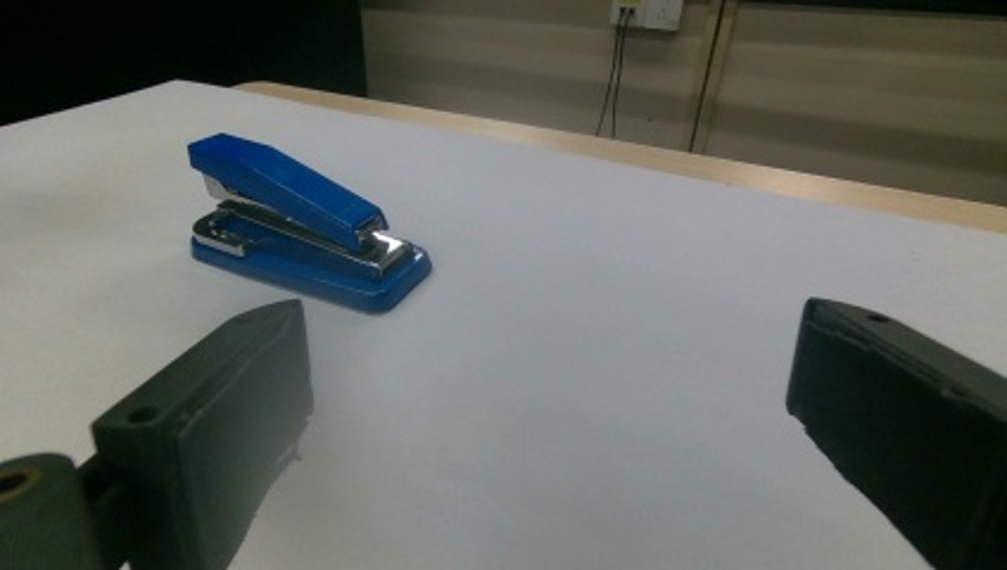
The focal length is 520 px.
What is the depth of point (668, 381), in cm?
20.9
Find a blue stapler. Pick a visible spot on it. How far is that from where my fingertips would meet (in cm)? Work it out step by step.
Where the fingertips would meet: at (543, 314), depth ≈ 11.2 cm
Blue stapler: at (290, 231), depth ≈ 26.1 cm
Ahead = object depth - fingertip depth = 26.1 - 11.2 = 14.9 cm
Right of the fingertips ≈ -11.6 cm
Down from the fingertips ≈ -3.3 cm
Distance = √(ahead² + right² + down²) = √(14.9² + (-11.6)² + (-3.3)²) = 19.2 cm
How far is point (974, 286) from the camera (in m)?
0.26
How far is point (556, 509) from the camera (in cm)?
16.5
